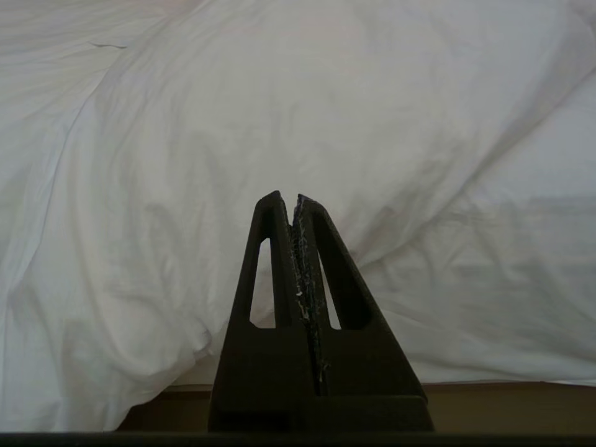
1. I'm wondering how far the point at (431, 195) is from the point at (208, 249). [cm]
About 17.8 cm.
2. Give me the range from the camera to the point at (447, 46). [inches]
About 14.1 in.
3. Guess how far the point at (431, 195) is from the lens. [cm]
About 32.4 cm.
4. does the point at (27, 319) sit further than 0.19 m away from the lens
Yes.
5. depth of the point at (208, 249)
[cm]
About 28.3 cm.
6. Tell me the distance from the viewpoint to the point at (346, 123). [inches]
About 12.3 in.
